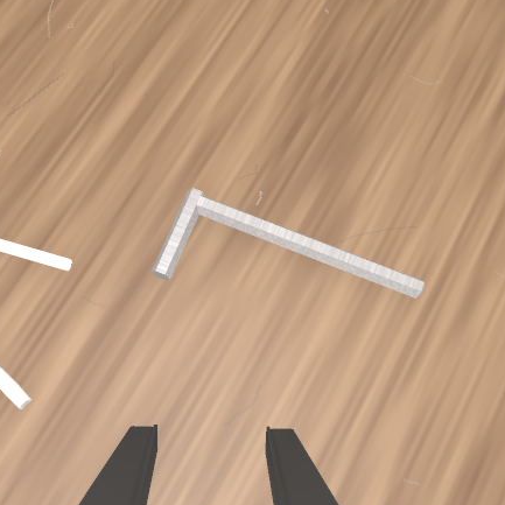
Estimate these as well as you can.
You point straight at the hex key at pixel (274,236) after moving 1.7 cm to the right and 4.6 cm up.
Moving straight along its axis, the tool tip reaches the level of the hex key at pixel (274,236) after 2.8 cm.
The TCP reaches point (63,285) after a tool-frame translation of 4.1 cm to the left, 3.4 cm up and 2.2 cm forward.
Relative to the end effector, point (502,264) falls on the right.
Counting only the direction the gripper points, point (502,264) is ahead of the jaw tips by 3.1 cm.
